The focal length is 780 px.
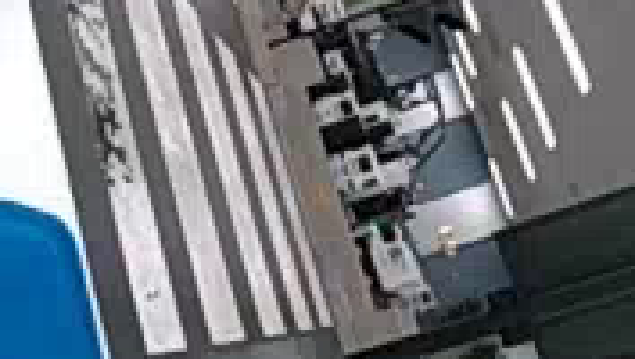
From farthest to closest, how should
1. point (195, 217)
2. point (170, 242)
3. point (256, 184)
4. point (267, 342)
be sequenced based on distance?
point (256, 184), point (267, 342), point (195, 217), point (170, 242)

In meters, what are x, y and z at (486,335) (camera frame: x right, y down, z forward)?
(0.337, 0.314, 1.600)

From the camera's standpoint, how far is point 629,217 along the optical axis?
1674 mm

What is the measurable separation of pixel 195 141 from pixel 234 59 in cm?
216.9

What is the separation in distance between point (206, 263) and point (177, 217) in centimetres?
31.3

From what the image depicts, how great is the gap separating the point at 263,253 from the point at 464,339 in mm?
3327

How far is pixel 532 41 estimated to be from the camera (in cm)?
721.3

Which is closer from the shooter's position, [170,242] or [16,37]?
[16,37]

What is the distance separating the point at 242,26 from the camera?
6.948 m

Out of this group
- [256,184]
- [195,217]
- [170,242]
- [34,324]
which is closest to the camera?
[34,324]

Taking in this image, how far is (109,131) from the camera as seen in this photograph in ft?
9.632

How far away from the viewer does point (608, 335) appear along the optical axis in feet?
5.442

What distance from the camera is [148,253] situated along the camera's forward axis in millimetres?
2965

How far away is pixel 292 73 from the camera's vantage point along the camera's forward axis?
23.905 ft

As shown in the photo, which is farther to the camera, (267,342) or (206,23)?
(206,23)

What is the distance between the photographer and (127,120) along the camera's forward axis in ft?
10.413

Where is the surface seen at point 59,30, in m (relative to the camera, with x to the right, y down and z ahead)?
(-0.937, -0.540, 2.761)

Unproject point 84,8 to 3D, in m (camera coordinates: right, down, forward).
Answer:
(-0.944, -0.689, 3.081)

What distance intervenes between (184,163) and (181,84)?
1.991 feet

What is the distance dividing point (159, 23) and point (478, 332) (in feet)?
9.922

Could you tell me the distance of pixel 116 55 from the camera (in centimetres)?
329.3

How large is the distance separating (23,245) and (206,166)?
371.6cm
